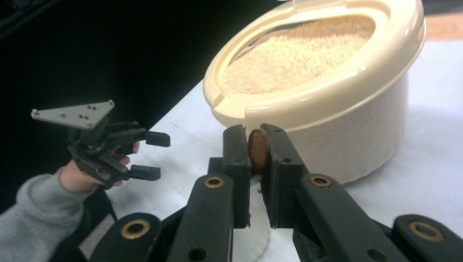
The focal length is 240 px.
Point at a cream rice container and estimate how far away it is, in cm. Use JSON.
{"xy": [280, 62], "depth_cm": 24.4}
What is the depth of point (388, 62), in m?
0.15
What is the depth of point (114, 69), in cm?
105.9
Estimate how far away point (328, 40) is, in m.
0.23
